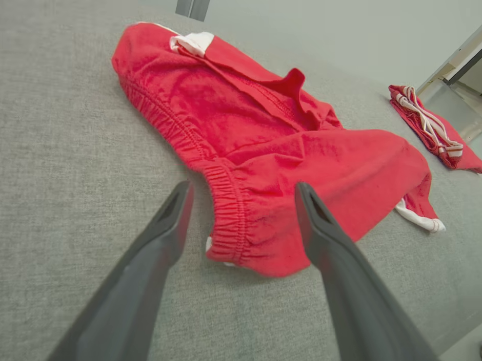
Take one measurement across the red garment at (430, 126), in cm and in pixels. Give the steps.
Physical size ≈ 20.0 cm
Opposite edges: (395, 85), (467, 169)
Apparent size = sqrt((467 - 395)^2 + (169 - 85)^2) = 111 px
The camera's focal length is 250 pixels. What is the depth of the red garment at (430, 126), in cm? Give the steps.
Depth = focal length * physical size / apparent size = 250 * 20.0 / 111 = 45.0 cm
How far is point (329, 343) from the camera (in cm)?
16.5
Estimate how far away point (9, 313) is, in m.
0.106
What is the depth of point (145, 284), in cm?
6.6
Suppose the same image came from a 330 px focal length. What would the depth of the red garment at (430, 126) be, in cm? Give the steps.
Depth = focal length * physical size / apparent size = 330 * 20.0 / 111 = 59.5 cm
